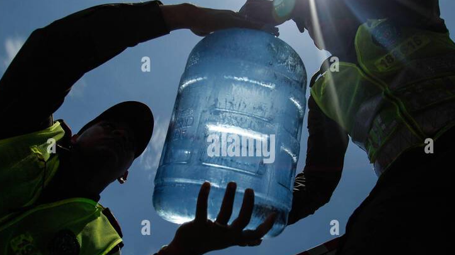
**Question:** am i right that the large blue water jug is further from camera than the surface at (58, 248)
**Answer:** Yes

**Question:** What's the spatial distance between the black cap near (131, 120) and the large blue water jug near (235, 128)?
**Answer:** 8.8 inches

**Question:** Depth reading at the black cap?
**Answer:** 39.8 inches

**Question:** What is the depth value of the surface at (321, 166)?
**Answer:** 33.2 inches

